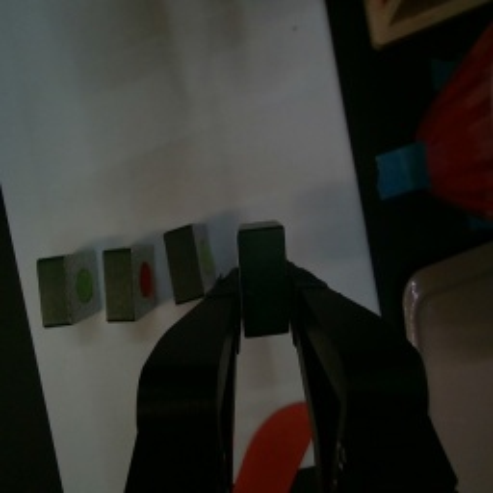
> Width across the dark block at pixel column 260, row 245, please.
approximately 1.8 centimetres
